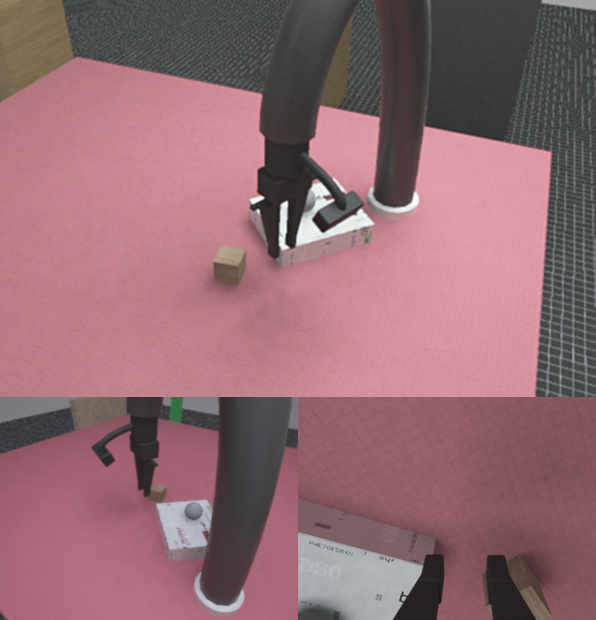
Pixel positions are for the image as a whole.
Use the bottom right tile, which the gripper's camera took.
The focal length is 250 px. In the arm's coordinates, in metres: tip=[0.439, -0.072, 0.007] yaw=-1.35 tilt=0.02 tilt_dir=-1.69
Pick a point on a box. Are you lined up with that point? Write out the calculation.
Box: pixel (323, 573)
Where the gripper would land: (464, 512)
Error right in the image ≈ -0.099 m
Error up in the image ≈ -0.028 m
Image right, in the arm's axes = (cos(yaw), sin(yaw)) = (cos(-1.35), sin(-1.35)) = (0.219, -0.976)
Image up, in the arm's axes = (-sin(yaw), cos(yaw)) = (0.976, 0.219)
Move = error right × image right + error up × image up = -0.099 × (0.219, -0.976) + (-0.028) × (0.976, 0.219) = (-0.049, 0.090) m
Goal = tip + move = (0.439, -0.072) + (-0.049, 0.090) = (0.390, 0.018) m
Length of the move = √((-0.049)² + 0.090²) = 0.102 m
Lined up (within 0.02 m)? 0.102 ≥ 0.02, so no
